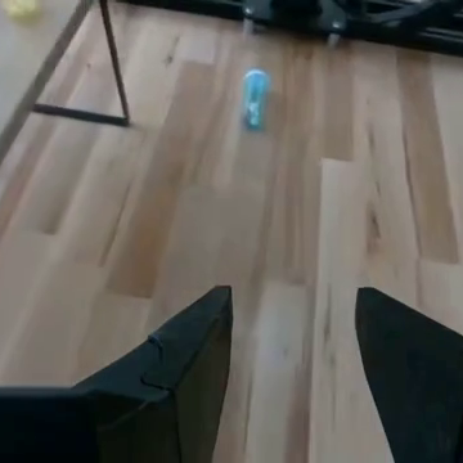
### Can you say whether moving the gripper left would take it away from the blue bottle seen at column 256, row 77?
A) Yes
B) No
B

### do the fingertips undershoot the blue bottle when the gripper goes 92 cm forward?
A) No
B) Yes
A

